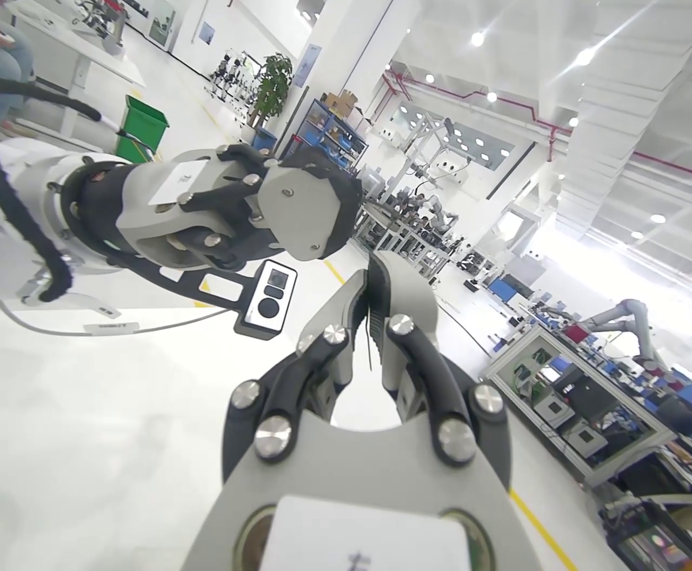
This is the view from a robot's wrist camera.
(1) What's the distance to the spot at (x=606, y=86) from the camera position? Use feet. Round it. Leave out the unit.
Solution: 11
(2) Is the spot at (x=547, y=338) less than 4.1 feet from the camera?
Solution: No
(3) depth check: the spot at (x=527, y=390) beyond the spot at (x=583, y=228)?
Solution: No
